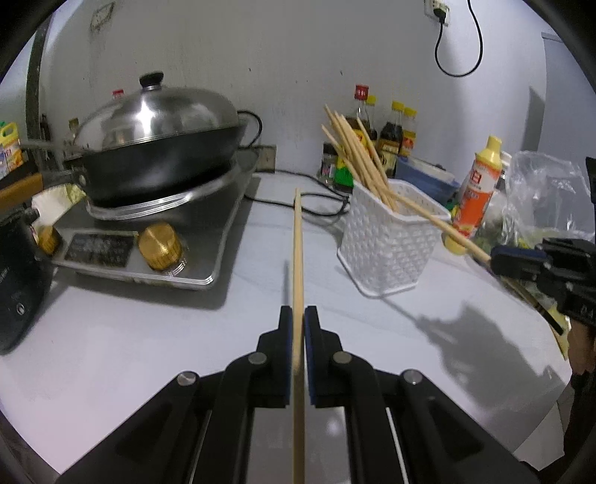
please estimate depth for the surface at (252, 134)
a: 0.533 metres
b: 0.275 metres
a
Under 0.54 metres from the camera, the surface at (485, 245)?
a: No
b: Yes
b
How far would I have to move to get from the surface at (240, 71) to the surface at (385, 223) in a straight line?
a: 0.338 metres
b: 0.523 metres
b
